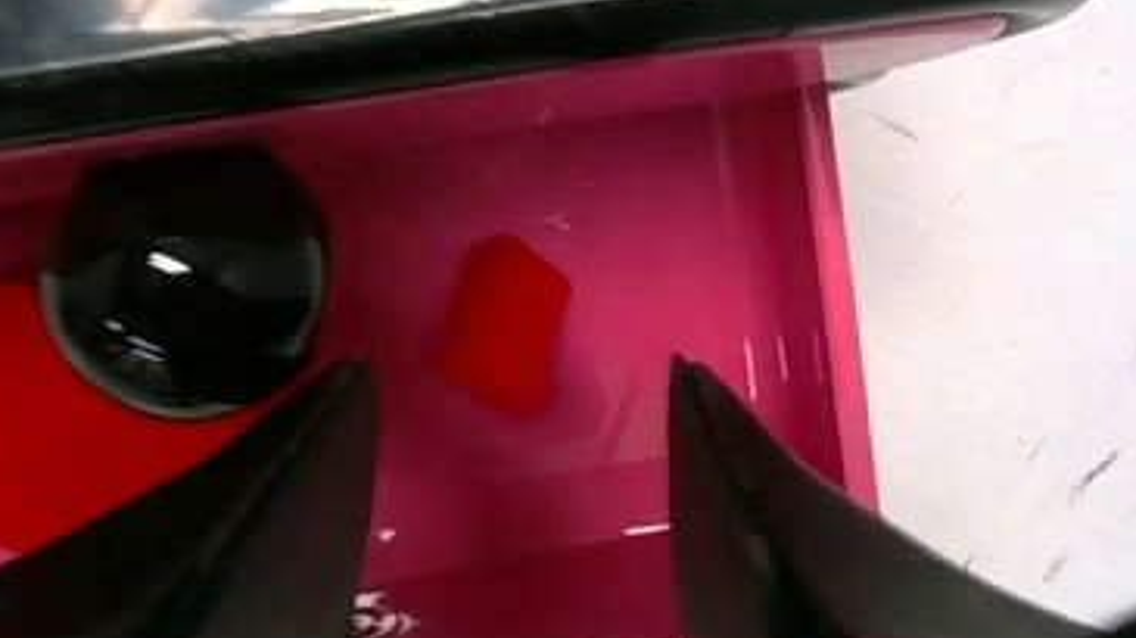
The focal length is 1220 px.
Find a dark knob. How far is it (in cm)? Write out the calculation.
Position in the image: (185, 275)
Opposite edges: (45, 294), (328, 272)
Size in the image = sqrt((328 - 45)**2 + (294 - 272)**2) = 284 px
Physical size ~ 2.9 cm
Depth = focal length * physical size / size in the image = 1220 * 2.9 / 284 = 12.5 cm
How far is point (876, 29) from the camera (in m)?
0.11
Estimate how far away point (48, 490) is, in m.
0.18
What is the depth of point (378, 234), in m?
0.21
